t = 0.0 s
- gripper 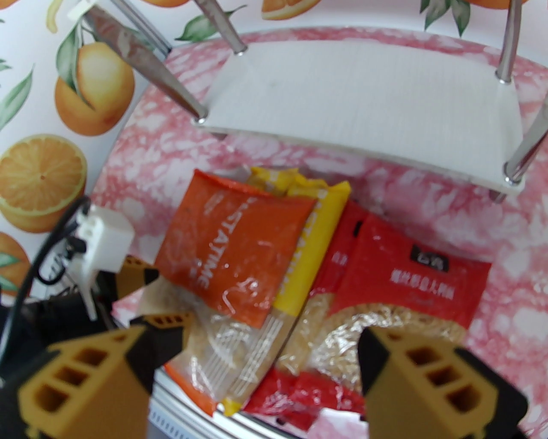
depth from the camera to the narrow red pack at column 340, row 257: 301 mm.
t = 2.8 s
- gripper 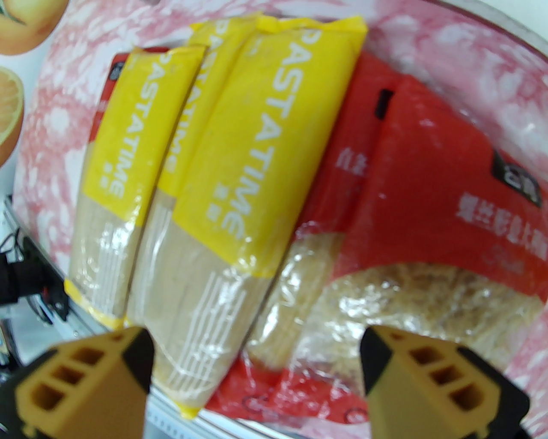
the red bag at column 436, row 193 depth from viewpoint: 117 mm.
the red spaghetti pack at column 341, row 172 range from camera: 147 mm.
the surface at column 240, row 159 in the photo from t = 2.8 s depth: 159 mm.
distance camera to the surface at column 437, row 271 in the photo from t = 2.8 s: 116 mm.
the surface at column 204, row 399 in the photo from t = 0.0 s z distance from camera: 278 mm.
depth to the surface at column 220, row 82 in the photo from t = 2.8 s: 187 mm.
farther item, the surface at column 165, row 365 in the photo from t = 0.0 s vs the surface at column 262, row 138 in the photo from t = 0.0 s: The surface at column 262, row 138 in the photo from t = 0.0 s.
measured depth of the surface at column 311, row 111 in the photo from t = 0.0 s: 356 mm.
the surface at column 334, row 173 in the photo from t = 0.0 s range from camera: 383 mm.
